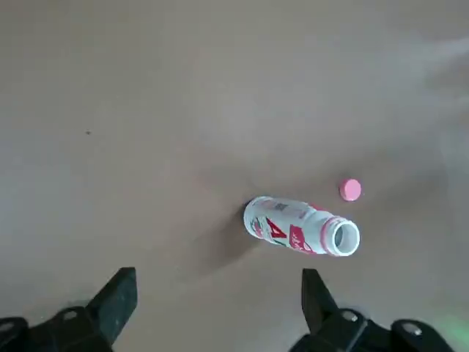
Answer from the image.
forward gap from the jaw tips along the approach axis to the pink cap - 374 millimeters
TCP to the bottle along tool axis - 174 millimeters
L/R offset from the gripper to the pink cap - 214 millimeters to the right
the bottle lateral displacement from the jaws - 75 millimeters to the right
